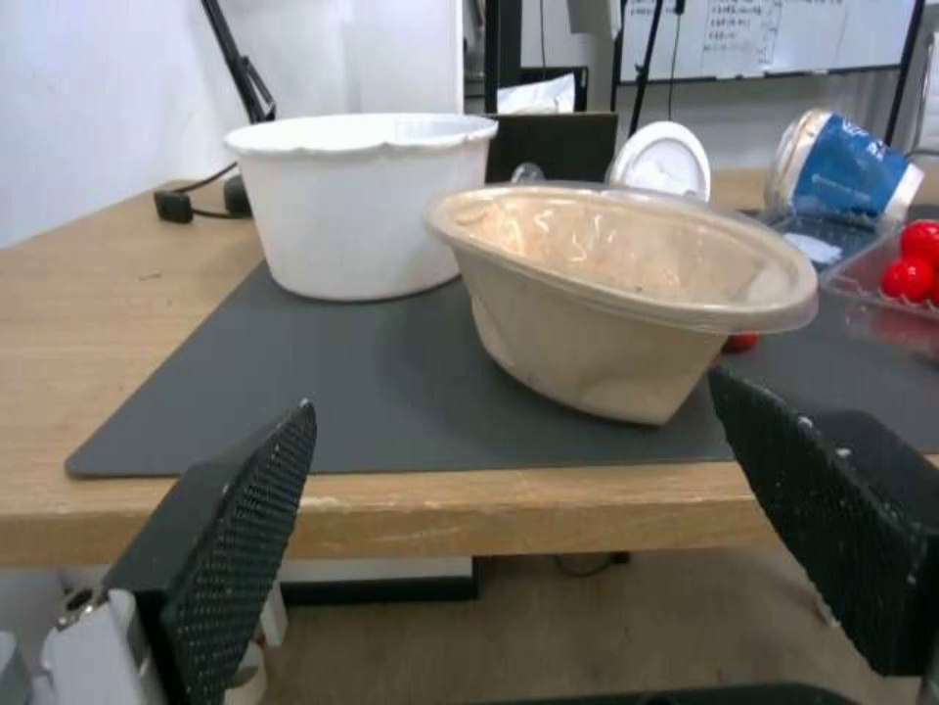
From this photo, how wide is the white bowl located at column 611, row 295? Answer in centimetres. Answer in a sentence. -> To fit around the white bowl located at column 611, row 295, the fingers should spread 14.1 centimetres.
How much distance separates the camera from the white bowl located at column 611, row 295? Answer in centimetres. Answer in a sentence. -> From the viewpoint of this photo, the white bowl located at column 611, row 295 is 18.5 centimetres away.
